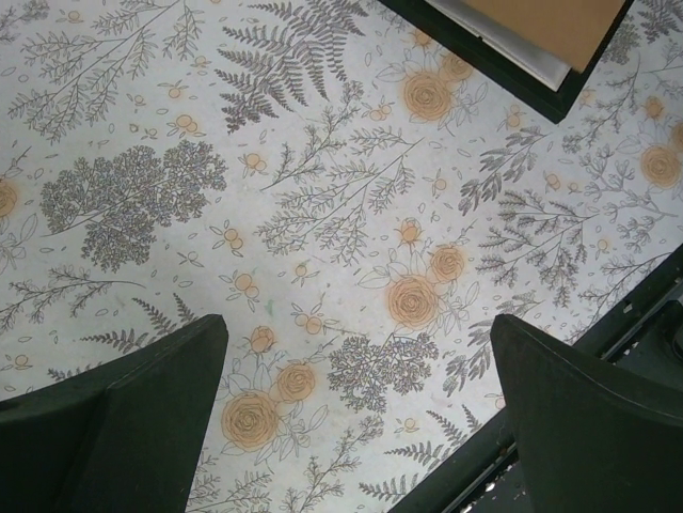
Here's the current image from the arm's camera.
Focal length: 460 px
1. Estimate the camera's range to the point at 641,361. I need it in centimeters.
It's roughly 35.9 centimeters from the lens.
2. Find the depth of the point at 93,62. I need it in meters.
That's 0.359 meters.
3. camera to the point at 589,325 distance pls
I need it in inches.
14.2 inches or so.
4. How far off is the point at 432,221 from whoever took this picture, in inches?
It's roughly 14.3 inches from the lens.
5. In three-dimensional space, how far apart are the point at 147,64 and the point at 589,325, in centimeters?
40.7 centimeters
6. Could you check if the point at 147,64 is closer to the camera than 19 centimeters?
No.
